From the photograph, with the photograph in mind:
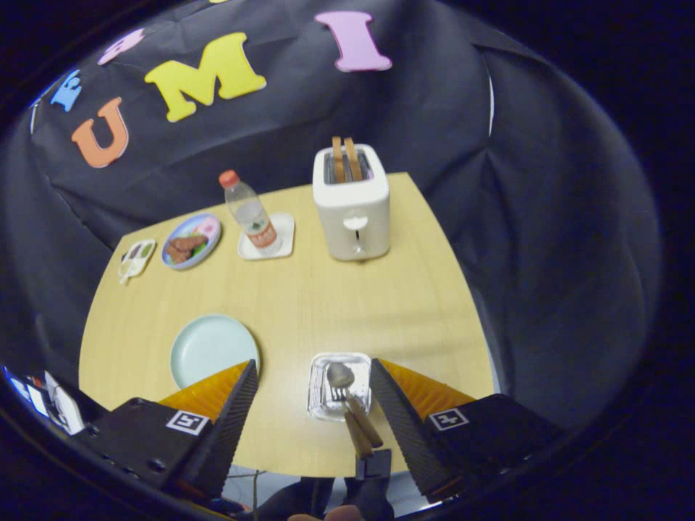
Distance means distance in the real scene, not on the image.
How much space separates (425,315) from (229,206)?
1.347ft

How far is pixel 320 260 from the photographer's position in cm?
48.2

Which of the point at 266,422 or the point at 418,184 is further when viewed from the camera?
the point at 418,184

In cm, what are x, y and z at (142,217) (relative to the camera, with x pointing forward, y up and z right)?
(68.0, 22.0, -85.2)

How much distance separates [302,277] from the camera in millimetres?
457

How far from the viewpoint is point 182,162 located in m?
0.564

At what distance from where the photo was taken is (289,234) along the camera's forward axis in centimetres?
52.6

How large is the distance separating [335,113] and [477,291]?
90.3 cm

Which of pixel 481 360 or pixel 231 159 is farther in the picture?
pixel 231 159

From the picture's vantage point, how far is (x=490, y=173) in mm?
637

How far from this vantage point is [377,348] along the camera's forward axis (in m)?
0.351

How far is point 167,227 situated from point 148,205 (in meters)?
0.187

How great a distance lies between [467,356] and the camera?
1.043 feet

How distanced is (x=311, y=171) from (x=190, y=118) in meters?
0.465

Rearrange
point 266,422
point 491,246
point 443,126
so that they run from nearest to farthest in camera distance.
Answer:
point 266,422 < point 443,126 < point 491,246

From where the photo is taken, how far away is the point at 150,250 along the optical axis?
0.548 m

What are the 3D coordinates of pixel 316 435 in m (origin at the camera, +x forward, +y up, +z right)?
(0.254, -0.305, -0.033)

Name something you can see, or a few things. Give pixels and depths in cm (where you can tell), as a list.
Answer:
- pale green plate [210, 347]: 35.8 cm
- white coaster [279, 242]: 49.6 cm
- white toaster [351, 210]: 34.7 cm
- light wooden table [308, 304]: 41.7 cm
- water bottle [251, 215]
- clear holder [328, 391]
